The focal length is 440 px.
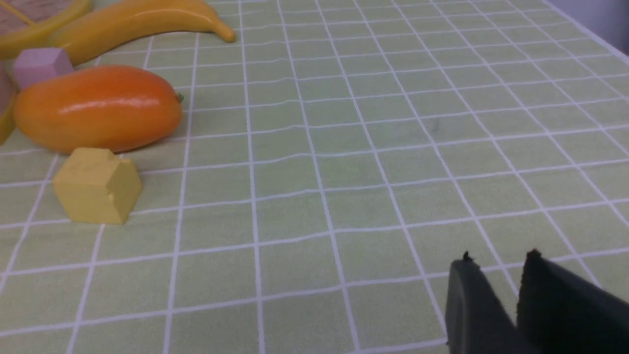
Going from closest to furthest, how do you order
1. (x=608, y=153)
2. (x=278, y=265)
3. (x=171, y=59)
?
(x=278, y=265) → (x=608, y=153) → (x=171, y=59)

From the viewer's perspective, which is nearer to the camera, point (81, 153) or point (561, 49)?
point (81, 153)

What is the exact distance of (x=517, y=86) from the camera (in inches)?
15.70

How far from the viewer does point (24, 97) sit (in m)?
0.311

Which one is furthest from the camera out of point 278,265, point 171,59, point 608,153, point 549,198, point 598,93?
point 171,59

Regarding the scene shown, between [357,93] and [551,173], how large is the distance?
0.170m

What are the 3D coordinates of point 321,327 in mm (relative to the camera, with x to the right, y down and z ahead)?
(-1, 74, 231)

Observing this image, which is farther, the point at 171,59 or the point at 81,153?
the point at 171,59

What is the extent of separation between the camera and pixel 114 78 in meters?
0.312

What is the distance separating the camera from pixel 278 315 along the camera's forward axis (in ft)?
0.775

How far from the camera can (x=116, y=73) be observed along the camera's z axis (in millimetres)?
316

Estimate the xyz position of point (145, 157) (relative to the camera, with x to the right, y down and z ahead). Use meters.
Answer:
(-0.133, -0.020, 0.333)

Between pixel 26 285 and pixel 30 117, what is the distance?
0.122 metres

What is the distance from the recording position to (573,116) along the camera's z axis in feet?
1.194

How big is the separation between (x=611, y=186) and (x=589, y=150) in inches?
1.50

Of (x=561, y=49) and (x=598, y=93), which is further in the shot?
(x=561, y=49)

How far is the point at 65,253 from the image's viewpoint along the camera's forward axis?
0.268m

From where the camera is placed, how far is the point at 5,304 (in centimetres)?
24.3

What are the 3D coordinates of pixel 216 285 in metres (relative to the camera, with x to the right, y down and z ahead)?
(-0.060, 0.056, 0.250)

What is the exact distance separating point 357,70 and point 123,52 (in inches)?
9.31

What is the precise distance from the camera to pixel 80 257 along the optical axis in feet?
0.871

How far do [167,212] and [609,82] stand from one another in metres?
0.390

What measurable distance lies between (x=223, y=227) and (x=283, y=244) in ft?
0.135
